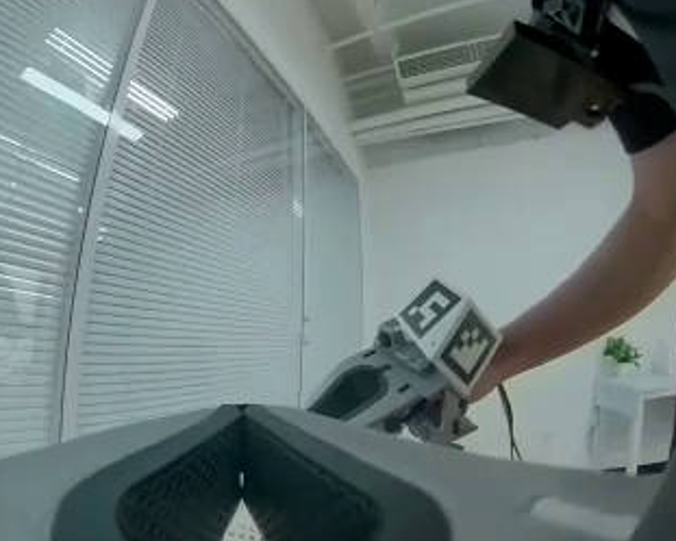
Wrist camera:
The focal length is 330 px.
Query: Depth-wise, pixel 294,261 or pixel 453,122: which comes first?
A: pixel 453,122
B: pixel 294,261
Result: B
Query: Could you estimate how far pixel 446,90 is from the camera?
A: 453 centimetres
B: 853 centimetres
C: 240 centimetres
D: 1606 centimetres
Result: C
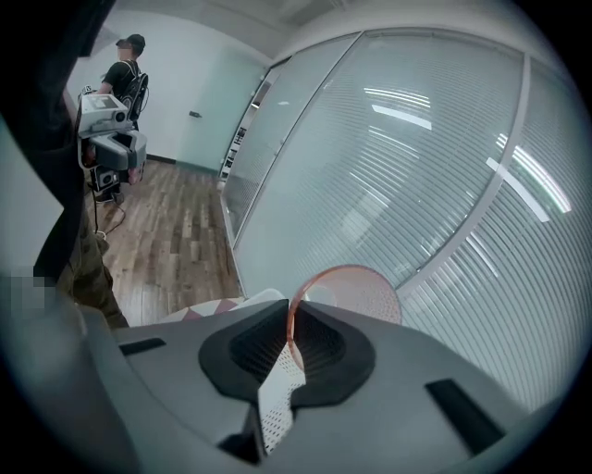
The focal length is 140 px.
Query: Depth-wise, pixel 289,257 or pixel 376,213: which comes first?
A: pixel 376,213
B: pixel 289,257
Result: A
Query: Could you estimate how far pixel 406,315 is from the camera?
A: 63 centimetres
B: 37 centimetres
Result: B
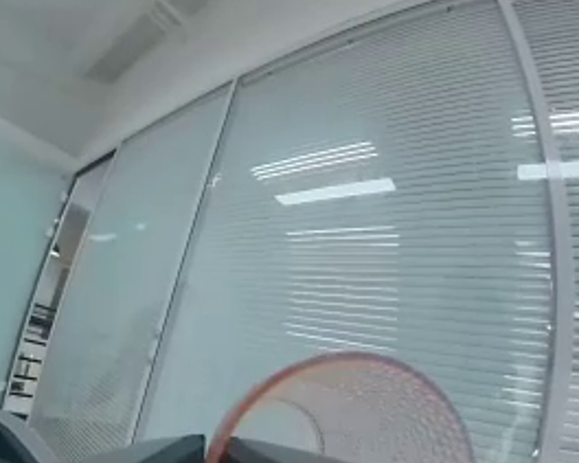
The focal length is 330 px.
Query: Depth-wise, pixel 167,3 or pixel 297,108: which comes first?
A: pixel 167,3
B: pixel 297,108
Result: B
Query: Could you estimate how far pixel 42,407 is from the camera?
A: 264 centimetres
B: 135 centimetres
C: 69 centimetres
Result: B
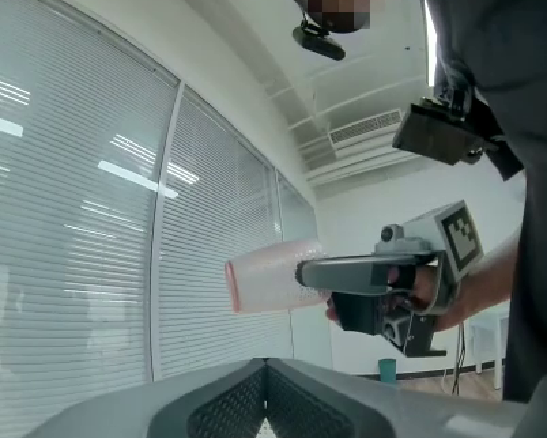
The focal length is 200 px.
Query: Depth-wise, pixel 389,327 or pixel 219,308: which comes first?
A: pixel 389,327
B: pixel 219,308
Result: A
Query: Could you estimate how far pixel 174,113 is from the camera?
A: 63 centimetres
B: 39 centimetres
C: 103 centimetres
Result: C
